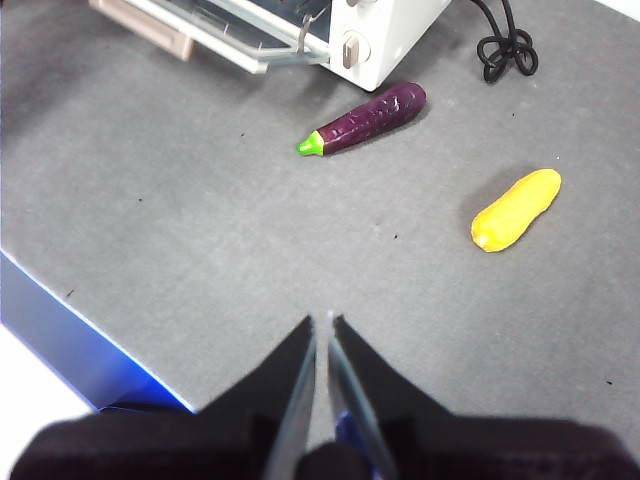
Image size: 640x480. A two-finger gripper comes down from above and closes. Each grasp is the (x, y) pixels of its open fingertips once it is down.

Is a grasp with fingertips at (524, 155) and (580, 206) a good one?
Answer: No

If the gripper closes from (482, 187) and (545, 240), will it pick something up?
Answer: Yes

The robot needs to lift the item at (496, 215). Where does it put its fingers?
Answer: [[491, 194], [534, 233]]

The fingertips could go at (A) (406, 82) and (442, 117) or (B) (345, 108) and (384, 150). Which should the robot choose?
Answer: B

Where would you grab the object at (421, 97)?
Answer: [[350, 107], [399, 142]]

